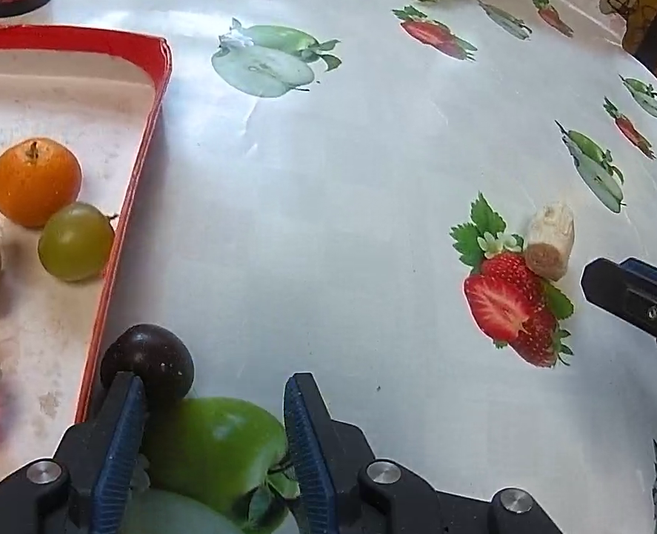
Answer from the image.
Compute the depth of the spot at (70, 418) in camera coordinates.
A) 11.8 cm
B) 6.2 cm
A) 11.8 cm
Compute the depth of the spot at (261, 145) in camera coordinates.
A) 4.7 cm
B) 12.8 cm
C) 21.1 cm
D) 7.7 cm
C) 21.1 cm
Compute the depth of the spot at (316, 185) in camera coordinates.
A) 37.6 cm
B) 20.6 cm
B) 20.6 cm
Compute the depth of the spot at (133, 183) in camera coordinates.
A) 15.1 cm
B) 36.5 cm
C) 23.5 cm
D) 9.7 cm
A) 15.1 cm
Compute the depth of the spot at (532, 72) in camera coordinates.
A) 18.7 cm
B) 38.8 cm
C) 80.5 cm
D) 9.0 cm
B) 38.8 cm
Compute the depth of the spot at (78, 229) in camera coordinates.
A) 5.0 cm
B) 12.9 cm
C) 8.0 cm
B) 12.9 cm
